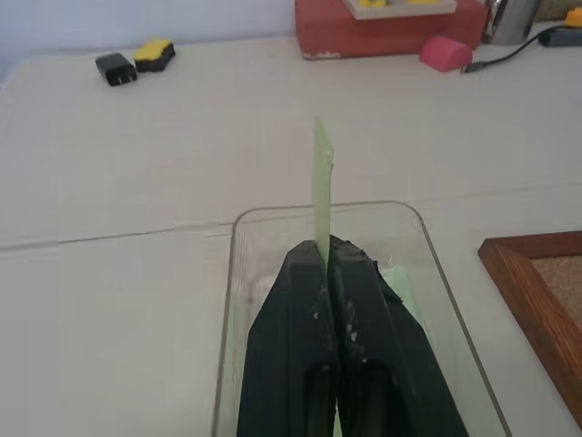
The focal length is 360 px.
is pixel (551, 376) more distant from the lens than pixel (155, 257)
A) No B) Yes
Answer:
A
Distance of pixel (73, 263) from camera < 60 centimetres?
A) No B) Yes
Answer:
B
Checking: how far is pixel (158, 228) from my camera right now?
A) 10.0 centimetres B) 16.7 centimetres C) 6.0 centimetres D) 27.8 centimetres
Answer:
D
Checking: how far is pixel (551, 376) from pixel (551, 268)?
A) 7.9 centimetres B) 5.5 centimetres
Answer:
A
